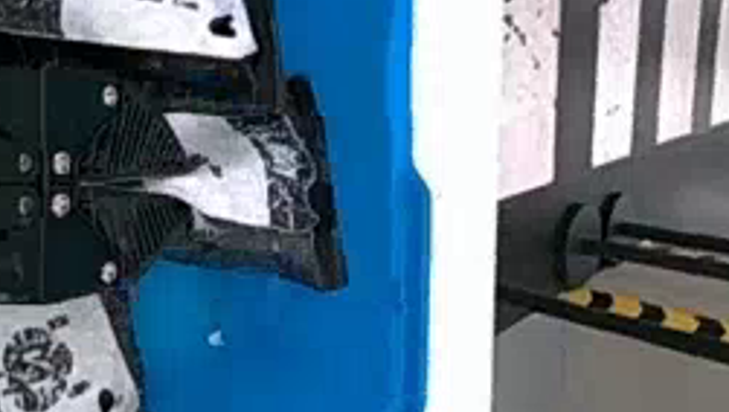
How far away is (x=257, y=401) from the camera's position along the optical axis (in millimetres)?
274

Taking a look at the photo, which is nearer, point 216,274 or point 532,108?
point 216,274

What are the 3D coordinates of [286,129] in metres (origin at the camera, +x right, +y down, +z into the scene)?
(-0.030, -0.030, 0.245)

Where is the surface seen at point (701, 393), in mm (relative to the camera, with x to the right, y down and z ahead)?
(1155, 643, 2132)

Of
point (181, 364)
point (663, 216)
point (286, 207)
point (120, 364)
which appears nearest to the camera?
point (120, 364)

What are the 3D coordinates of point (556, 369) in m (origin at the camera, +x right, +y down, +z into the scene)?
(0.736, 0.630, 2.411)

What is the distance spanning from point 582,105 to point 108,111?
2.318m

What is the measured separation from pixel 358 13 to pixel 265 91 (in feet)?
0.155

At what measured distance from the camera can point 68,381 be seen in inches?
7.91

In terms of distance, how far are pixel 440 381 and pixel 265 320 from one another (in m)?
0.176

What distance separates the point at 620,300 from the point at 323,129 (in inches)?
90.95

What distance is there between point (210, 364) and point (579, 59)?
2192 mm

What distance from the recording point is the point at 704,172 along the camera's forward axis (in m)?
3.665

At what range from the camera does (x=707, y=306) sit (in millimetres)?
2247

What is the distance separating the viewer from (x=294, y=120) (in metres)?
0.249

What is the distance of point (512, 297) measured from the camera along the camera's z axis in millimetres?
1691

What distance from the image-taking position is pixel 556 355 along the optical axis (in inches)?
94.28

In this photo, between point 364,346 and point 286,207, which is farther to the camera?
point 364,346

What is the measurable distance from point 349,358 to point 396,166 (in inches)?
3.47

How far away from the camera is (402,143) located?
0.251 metres

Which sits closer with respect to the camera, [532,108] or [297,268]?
[297,268]

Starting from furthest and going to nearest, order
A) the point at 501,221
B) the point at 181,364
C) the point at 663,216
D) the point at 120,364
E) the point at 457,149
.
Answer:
the point at 663,216 → the point at 501,221 → the point at 457,149 → the point at 181,364 → the point at 120,364

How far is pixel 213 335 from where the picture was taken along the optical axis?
0.919 ft
